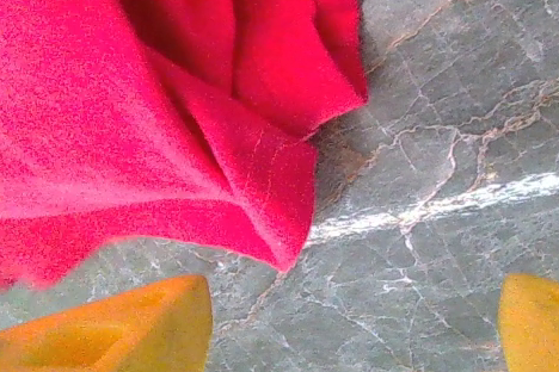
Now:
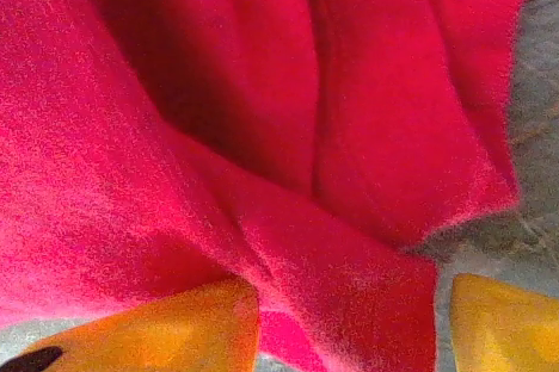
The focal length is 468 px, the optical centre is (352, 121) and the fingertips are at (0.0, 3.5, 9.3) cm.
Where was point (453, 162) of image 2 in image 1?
[322, 80]
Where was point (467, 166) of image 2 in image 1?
[331, 82]
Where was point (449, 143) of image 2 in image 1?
[319, 69]
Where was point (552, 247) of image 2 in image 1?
[401, 144]
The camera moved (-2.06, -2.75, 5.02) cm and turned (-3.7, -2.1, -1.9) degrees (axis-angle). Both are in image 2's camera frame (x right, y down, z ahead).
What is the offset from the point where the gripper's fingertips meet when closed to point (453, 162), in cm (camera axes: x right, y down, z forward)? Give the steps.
Same point in image 1: (322, 80)
Lens distortion: small
Corrected for the turn = (322, 80) rotated by (3.7, 2.1, 1.9) degrees = (341, 49)
Shift in y = 49 - 162 = -113 px
Pixels from centre = 49 - 121 = -72 px
Depth = (focal length * move down - pixels from centre * move ahead) / shift = (468 * (-2.75) - (-72) * 5.02) / (-113) = (-1287 - (-361.44)) / (-113) = -925.56 / (-113) = 8.2 cm
Right of the camera = (x - centre x) * depth / focal length = (453 - 352) * 8.2 / 468 = 1.8 cm
Down from the camera = (y - centre y) * depth / focal length = (162 - 121) * 8.2 / 468 = 0.7 cm
Offset = (right, down, depth) - fingertips = (1.8, 0.7, 8.2) - (0.0, 3.5, 9.3) = (1.8, -2.8, -1.1) cm
Between the fingers? no
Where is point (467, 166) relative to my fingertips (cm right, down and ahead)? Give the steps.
Same point in image 1: (331, 82)
Lens distortion: small
Corrected for the turn = (331, 82) rotated by (3.7, 2.1, 1.9) degrees = (350, 51)
Shift in x = 350 - 467 = -117 px
Pixels from centre = 350 - 352 = -2 px
Depth = (focal length * move right - pixels from centre * move ahead) / shift = (468 * (-2.06) - (-2) * 5.02) / (-117) = (-964.08 - (-10.04)) / (-117) = -954.04 / (-117) = 8.2 cm
Right of the camera = (x - centre x) * depth / focal length = (467 - 352) * 8.2 / 468 = 2.0 cm
Down from the camera = (y - centre y) * depth / focal length = (166 - 121) * 8.2 / 468 = 0.8 cm
Offset = (right, down, depth) - fingertips = (2.0, 0.8, 8.2) - (0.0, 3.5, 9.3) = (2.0, -2.7, -1.1) cm
Between the fingers? no
